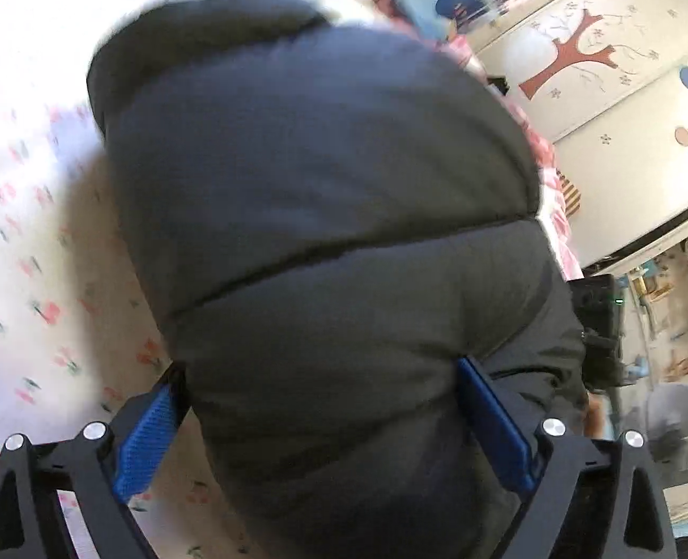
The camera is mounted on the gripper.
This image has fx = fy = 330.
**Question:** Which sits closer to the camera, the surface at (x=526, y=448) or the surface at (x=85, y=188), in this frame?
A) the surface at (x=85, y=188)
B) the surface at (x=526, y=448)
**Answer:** B) the surface at (x=526, y=448)

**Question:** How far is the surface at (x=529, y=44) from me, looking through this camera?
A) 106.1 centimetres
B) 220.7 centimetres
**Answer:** A) 106.1 centimetres

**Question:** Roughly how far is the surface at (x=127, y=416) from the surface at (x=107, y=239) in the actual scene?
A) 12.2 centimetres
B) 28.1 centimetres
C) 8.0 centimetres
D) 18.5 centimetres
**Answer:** A) 12.2 centimetres

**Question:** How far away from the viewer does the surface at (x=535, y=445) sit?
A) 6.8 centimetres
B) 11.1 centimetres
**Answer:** A) 6.8 centimetres

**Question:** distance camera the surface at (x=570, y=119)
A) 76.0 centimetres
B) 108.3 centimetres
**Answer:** B) 108.3 centimetres

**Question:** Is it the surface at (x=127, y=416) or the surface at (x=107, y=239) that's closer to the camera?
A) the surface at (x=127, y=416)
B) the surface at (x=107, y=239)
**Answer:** A) the surface at (x=127, y=416)

